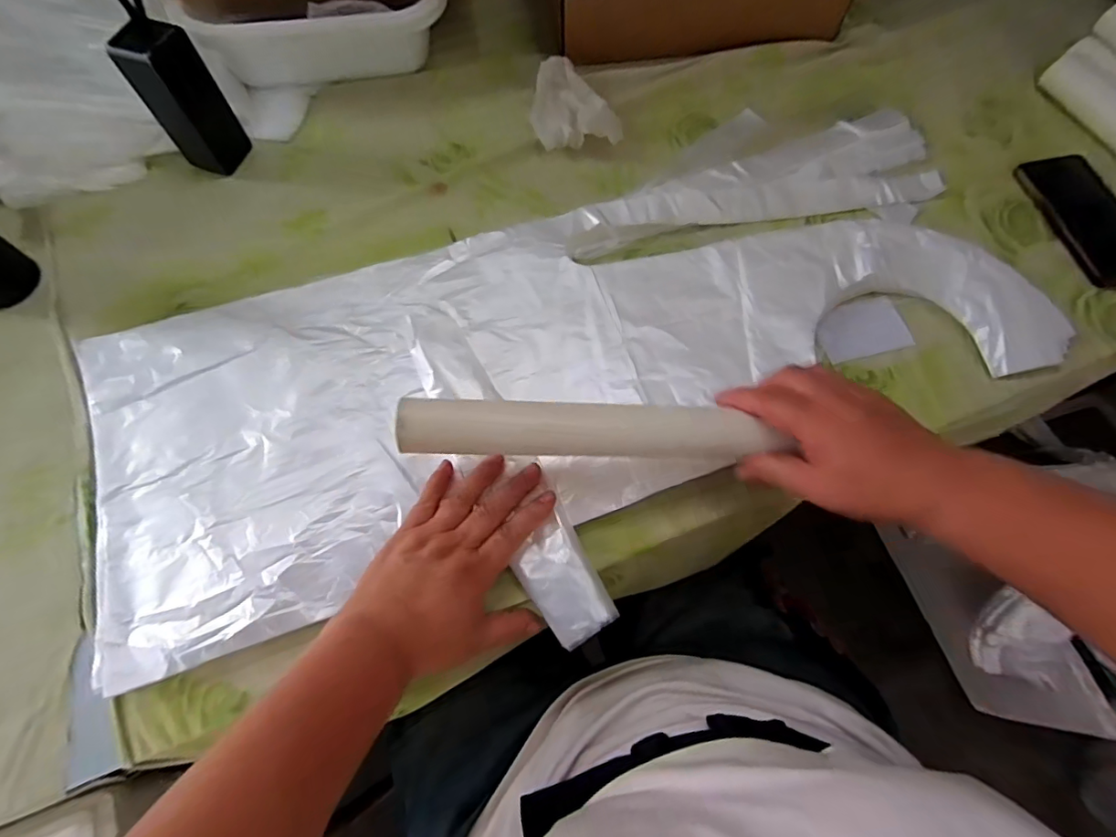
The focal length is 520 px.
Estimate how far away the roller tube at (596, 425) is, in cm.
37.2
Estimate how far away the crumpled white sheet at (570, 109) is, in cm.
60.0
